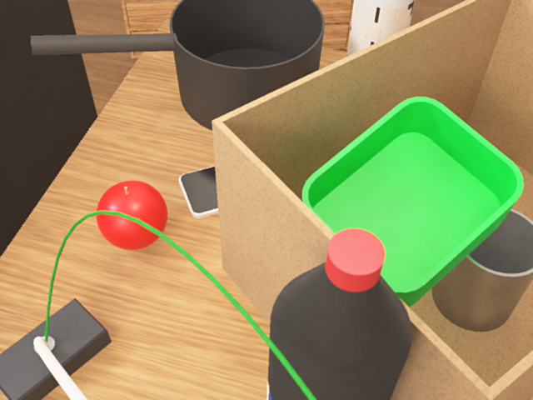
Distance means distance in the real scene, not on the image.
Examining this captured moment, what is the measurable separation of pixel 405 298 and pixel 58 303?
0.364 meters

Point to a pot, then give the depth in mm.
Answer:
(221, 43), 926 mm

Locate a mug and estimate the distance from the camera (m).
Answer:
[484,288], 0.581 m

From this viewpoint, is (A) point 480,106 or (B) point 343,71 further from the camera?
(A) point 480,106

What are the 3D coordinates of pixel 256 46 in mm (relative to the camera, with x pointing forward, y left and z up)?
(939, 15, 233)

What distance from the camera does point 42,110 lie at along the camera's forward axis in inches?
41.08

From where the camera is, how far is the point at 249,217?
0.550 m

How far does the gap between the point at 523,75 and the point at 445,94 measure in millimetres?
90

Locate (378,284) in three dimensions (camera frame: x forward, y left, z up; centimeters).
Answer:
(33.5, -6.1, -4.6)

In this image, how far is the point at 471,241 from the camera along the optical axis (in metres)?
0.518

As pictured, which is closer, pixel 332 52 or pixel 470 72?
pixel 470 72

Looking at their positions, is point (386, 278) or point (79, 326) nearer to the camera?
point (386, 278)

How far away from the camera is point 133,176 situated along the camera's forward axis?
775mm

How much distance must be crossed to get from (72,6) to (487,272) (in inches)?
95.39

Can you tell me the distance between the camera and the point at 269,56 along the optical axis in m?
0.931

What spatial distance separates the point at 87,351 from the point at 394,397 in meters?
0.300

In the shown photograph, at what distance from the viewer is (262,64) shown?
3.010 feet

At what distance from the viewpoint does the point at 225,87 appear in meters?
0.759

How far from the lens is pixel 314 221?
45.2 centimetres
